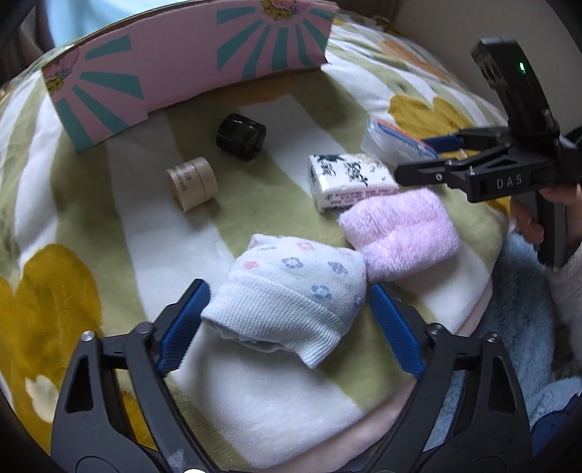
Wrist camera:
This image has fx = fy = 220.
Query: What's the camera depth reading for the bed near (255, 400)? A rough figure will do.
Result: 88 millimetres or so.
Query: How far is the bed near (255, 400) to pixel (229, 346)? A rough figure will do.
Result: My estimate is 33 millimetres.
Query: As seen in the photo, which lies farther from the camera: the pink fluffy sock near (400, 232) or the white flowered sock near (291, 294)?
Result: The pink fluffy sock, it's more distant.
Query: Distance of the black jar near (240, 136) from the lens? A rough figure will do.
Result: I'd estimate 171 millimetres.
Query: the beige jar near (192, 182) vs pixel (225, 393), which is further away
Result: the beige jar near (192, 182)
Query: When you look at this picture and think about how far things are from the camera, which would you say is nearer, pixel (189, 254) or pixel (134, 309)?
Result: It looks like pixel (134, 309) is nearer.
Query: Pixel (181, 67) or pixel (229, 346): which one is farther away from the camera?
Result: The farther one is pixel (181, 67).
Query: What's the distance from my viewpoint to pixel (361, 387)? A rough figure will do.
Result: Looks like 96 millimetres.
